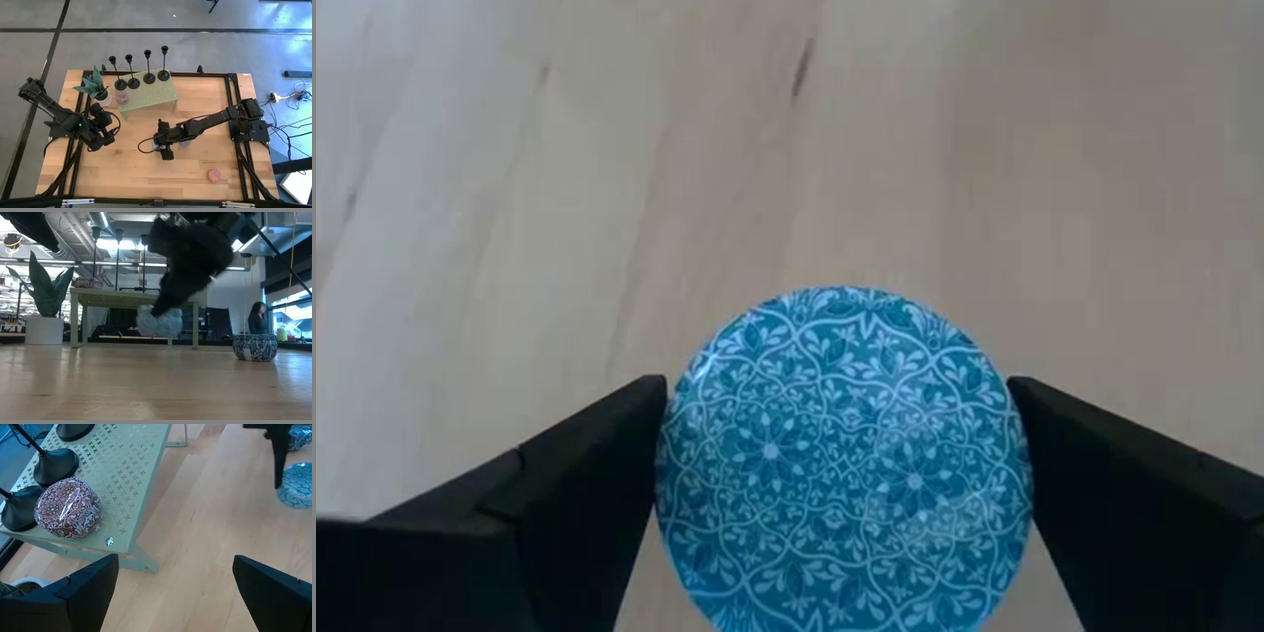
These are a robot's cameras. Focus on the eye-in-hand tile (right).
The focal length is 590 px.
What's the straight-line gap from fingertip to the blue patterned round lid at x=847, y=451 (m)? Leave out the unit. 0.014
